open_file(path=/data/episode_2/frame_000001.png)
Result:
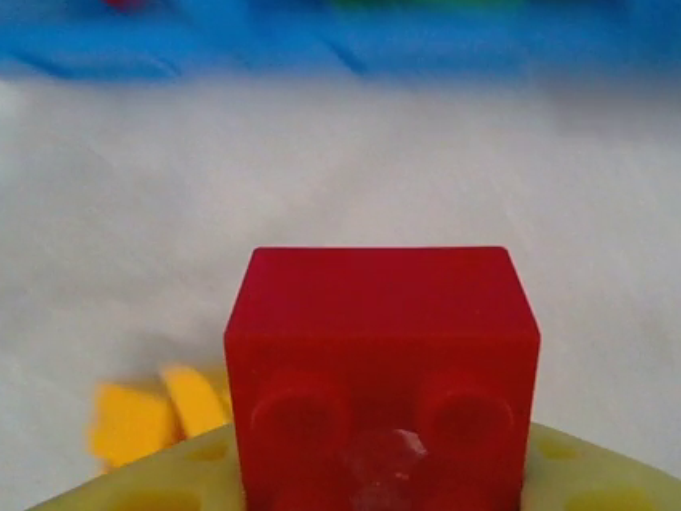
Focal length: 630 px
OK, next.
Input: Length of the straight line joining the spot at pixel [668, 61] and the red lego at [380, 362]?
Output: 182 mm
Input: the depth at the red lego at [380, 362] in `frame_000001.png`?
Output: 63 mm
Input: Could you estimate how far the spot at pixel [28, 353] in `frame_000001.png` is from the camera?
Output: 335 mm
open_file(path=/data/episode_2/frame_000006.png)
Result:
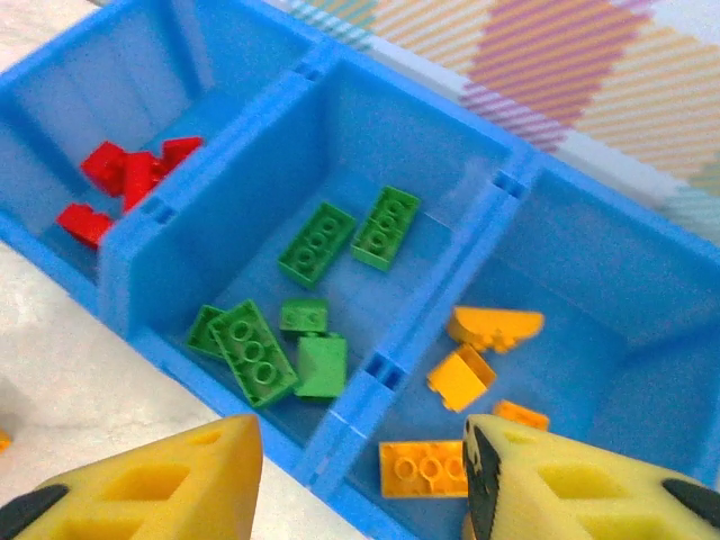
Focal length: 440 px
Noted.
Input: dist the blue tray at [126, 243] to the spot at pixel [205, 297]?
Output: 94 mm
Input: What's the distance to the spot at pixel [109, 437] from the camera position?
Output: 298 mm
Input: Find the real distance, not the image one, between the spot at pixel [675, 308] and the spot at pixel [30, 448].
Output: 436 mm
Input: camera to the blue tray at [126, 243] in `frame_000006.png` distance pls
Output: 235 mm
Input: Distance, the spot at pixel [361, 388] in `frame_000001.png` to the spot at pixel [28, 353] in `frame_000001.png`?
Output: 319 mm
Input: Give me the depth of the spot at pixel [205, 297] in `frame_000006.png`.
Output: 322 mm
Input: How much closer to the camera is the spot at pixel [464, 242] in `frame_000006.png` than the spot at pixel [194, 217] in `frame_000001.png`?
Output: 62 mm
